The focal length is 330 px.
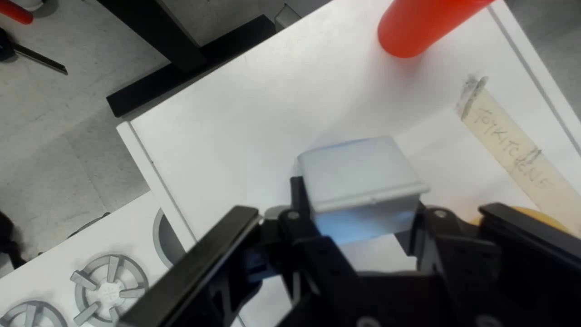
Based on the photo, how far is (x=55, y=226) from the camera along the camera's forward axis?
1.058m

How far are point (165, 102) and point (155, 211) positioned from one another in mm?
437

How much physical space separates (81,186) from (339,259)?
1.172 metres

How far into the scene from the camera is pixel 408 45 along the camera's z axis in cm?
19.3

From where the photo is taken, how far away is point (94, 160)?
1050 millimetres

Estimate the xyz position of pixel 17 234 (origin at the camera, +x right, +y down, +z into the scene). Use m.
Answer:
(-0.869, 0.224, 1.063)

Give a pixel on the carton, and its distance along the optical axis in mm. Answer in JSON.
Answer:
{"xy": [363, 177], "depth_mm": 135}

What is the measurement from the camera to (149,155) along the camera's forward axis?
8.78 inches

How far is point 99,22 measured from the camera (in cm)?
104.0

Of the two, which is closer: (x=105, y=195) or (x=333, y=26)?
(x=333, y=26)

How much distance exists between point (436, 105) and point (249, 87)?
0.122 m

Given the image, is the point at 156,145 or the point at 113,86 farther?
the point at 113,86

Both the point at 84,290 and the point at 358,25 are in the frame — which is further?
the point at 84,290

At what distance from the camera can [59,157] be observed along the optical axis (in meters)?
1.053

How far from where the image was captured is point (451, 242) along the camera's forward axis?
102 millimetres

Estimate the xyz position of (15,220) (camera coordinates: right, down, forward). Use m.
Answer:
(-0.873, 0.182, 1.062)

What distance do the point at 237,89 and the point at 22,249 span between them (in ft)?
3.992

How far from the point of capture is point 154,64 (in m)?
1.037
